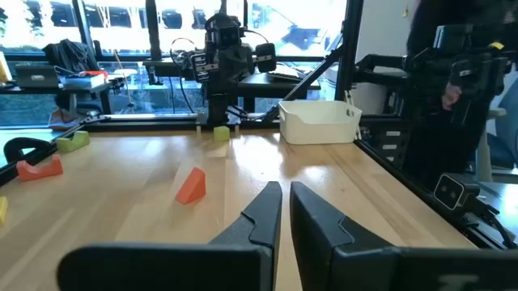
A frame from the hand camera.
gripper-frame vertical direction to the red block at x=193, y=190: down
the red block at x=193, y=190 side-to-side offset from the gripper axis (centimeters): left 12.0
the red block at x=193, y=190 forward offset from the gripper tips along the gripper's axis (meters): 0.275
